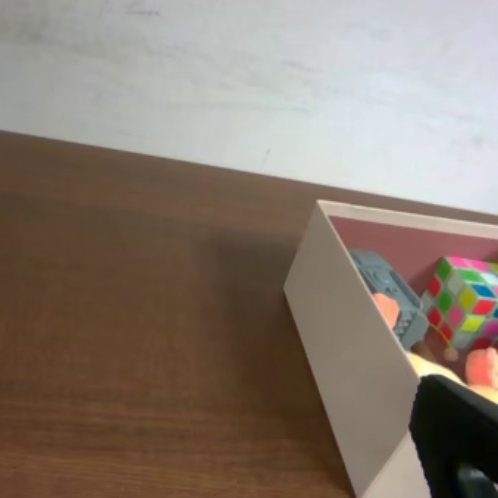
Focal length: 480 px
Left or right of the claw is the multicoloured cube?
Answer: right
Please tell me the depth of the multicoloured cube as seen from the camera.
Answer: about 37.2 cm
